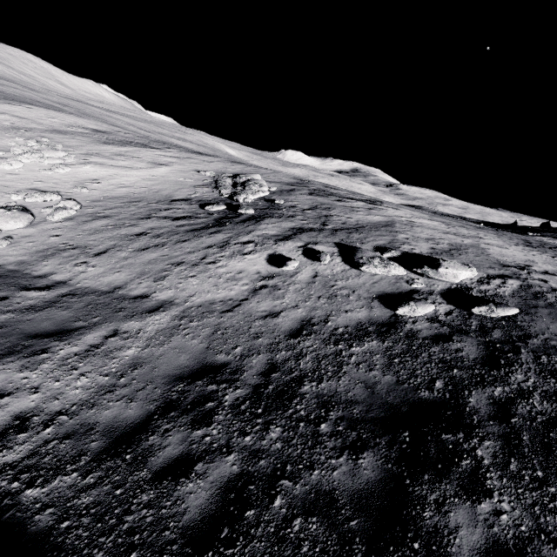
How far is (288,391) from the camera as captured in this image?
18.2ft

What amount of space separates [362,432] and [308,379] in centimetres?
142

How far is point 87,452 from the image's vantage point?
4633 millimetres

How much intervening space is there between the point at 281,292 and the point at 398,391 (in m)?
4.33

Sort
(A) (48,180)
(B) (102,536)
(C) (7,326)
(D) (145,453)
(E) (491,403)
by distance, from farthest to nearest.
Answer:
(A) (48,180), (C) (7,326), (E) (491,403), (D) (145,453), (B) (102,536)

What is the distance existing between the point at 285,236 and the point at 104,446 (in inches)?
354

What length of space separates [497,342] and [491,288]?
3101 mm

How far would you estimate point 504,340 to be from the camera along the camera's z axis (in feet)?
21.5

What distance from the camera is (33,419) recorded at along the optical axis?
5.15 m

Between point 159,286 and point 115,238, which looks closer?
point 159,286

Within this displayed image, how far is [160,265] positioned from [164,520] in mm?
7911

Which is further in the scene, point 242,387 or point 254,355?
point 254,355

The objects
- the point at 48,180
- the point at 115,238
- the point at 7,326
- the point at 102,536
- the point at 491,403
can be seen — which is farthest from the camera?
the point at 48,180

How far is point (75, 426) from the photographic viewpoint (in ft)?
16.6

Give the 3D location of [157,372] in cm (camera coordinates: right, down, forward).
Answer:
(-264, 207, 611)

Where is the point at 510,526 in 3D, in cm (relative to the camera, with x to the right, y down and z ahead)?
(293, 314, 352)

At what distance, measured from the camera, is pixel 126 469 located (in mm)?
4379

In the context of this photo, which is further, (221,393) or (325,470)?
(221,393)

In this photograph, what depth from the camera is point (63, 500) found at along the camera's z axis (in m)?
4.04

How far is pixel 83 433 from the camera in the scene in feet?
16.2

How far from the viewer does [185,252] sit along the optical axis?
10812 mm

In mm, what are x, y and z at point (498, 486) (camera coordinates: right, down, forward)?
(3092, 2920, 3918)

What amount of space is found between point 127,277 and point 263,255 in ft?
15.8
